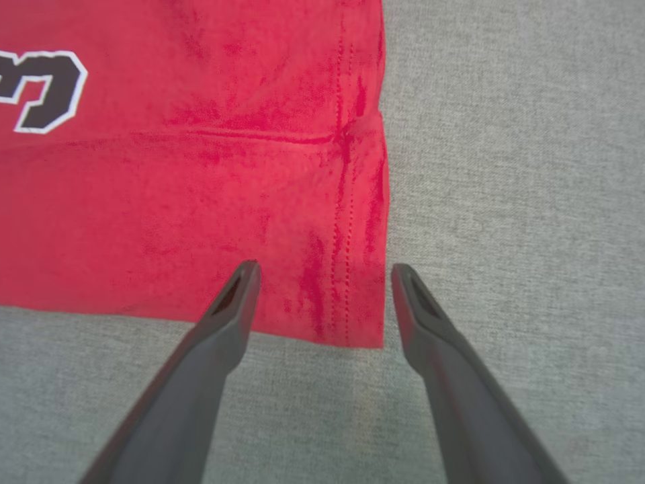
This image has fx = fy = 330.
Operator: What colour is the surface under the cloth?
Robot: Grey
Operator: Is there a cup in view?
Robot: No, there is no cup in view.
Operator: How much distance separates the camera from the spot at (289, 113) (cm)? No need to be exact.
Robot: 14
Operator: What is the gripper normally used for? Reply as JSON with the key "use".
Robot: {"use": "grasping and holding objects"}
